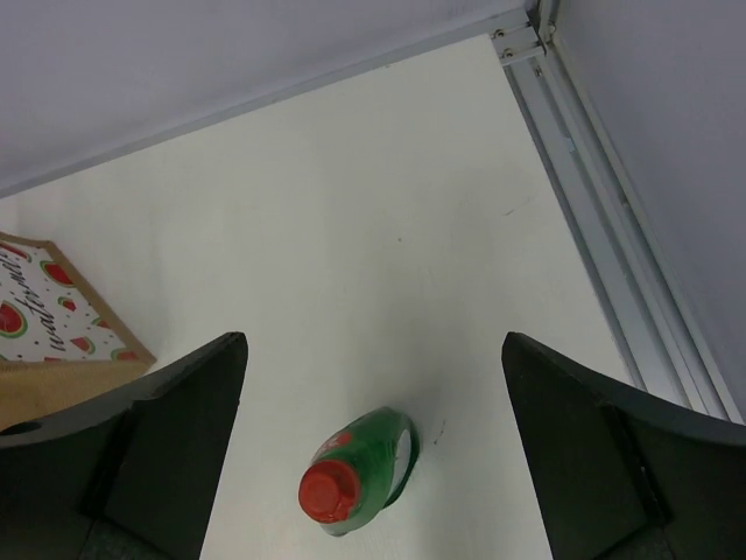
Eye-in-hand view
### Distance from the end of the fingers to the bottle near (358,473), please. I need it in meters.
0.115

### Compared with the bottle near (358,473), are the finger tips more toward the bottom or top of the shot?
top

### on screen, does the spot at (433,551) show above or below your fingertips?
below

